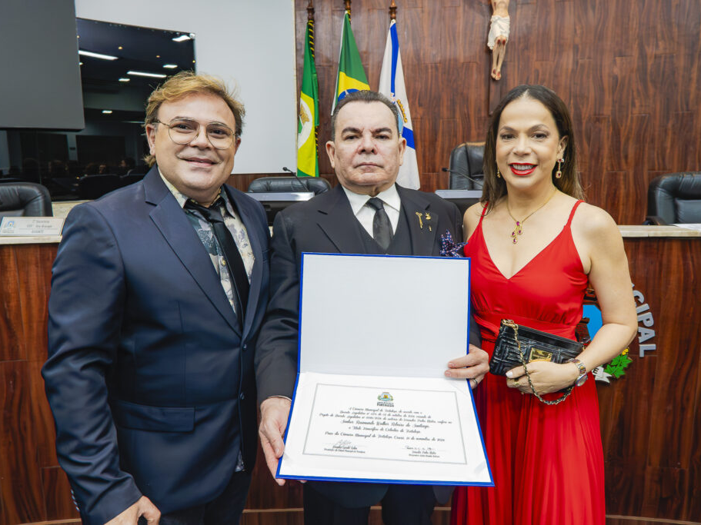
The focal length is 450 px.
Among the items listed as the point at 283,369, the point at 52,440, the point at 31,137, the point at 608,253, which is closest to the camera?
the point at 283,369

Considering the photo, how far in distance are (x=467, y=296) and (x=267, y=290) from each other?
521 mm

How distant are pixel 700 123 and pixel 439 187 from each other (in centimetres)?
286

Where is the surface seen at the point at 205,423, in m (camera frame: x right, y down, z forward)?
(-0.36, 0.40, 1.12)

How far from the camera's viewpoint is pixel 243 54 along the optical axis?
4.97m

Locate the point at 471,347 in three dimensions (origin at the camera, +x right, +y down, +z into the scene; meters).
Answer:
(0.31, 0.22, 1.14)

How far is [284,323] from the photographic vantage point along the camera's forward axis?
1154mm

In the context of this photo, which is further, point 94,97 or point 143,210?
point 94,97

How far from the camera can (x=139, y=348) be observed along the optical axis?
1.06 m

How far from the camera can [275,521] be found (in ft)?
6.71

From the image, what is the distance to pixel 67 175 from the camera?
443 cm

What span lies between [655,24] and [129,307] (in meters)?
5.78

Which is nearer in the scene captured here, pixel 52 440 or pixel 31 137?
pixel 52 440

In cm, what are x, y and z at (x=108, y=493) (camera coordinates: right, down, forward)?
(-50, 48, 94)

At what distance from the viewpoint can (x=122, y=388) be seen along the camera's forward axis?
1.10 m

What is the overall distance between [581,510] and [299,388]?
85 cm

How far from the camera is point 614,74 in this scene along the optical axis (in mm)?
4745

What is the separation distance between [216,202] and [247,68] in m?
4.34

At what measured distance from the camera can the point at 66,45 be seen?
4273 mm

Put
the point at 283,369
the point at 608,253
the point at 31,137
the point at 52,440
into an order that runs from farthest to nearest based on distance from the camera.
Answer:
the point at 31,137 → the point at 52,440 → the point at 608,253 → the point at 283,369

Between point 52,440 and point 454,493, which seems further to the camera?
point 52,440

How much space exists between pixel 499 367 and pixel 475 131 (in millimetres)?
4333

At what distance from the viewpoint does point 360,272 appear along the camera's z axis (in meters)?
1.06
